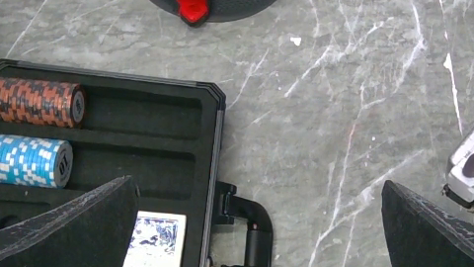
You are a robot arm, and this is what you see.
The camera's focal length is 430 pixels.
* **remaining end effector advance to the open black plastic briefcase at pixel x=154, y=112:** 19 cm
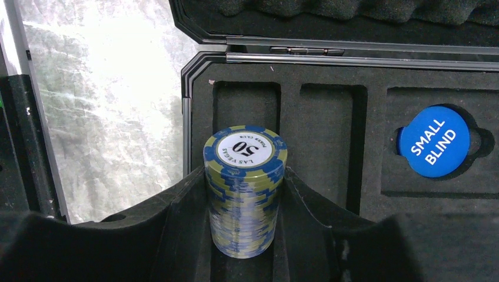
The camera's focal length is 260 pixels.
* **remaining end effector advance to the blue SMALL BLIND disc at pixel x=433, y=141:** 3 cm
